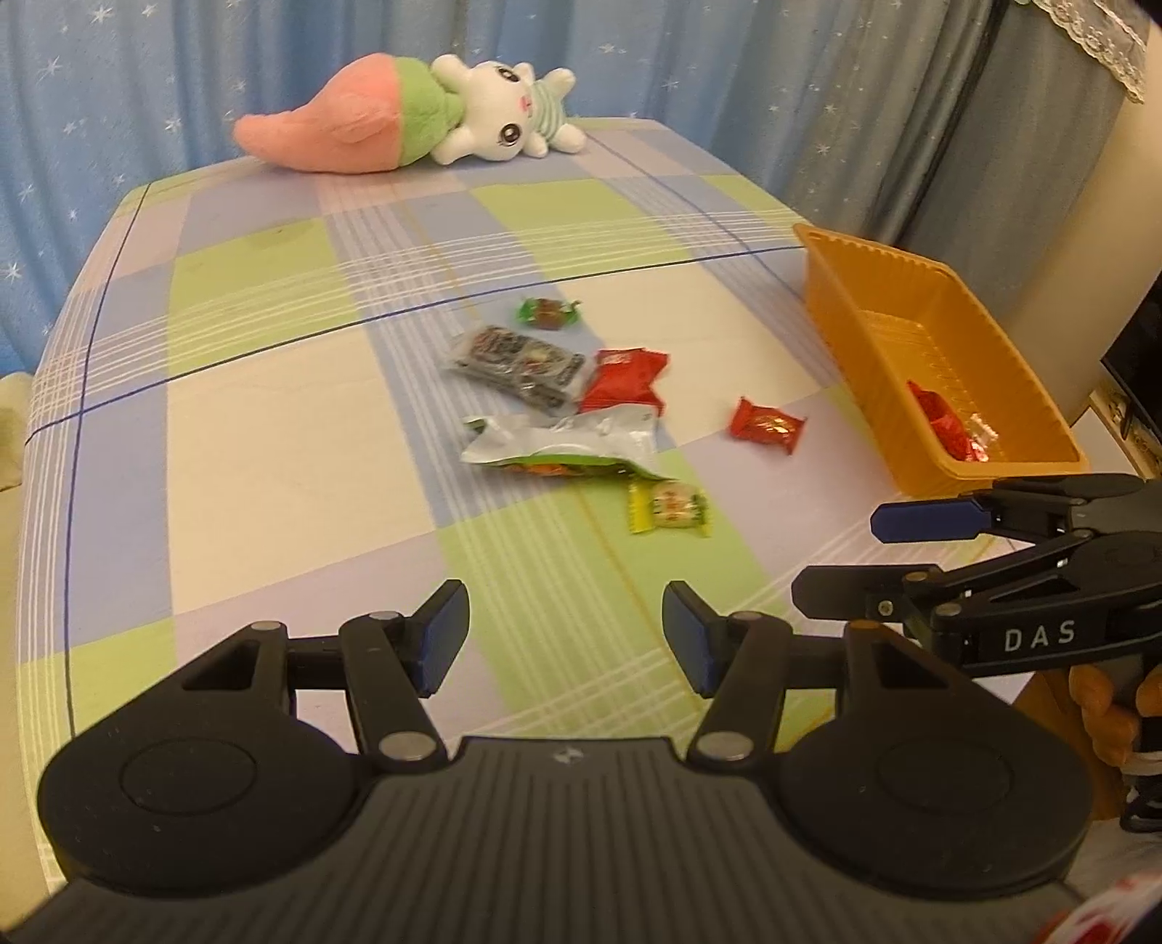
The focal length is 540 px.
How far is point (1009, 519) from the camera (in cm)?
15.9
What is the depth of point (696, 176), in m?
0.599
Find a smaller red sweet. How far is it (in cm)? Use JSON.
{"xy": [768, 425], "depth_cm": 32.1}
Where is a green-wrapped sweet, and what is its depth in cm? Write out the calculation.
Position in the image: (549, 313)
Endpoints: (516, 312), (579, 315)
Span in pixels = √((579 − 516)² + (315 − 312)²) = 63 px
Actual span ≈ 4.4 cm
Distance = focal length × actual span / span in pixels = 540 × 4.4 / 63 = 37.7 cm
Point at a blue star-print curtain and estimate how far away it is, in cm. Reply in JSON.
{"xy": [181, 87], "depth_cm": 43.7}
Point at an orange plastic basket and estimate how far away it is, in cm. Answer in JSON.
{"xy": [863, 290], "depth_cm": 44.6}
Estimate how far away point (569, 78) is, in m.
0.536
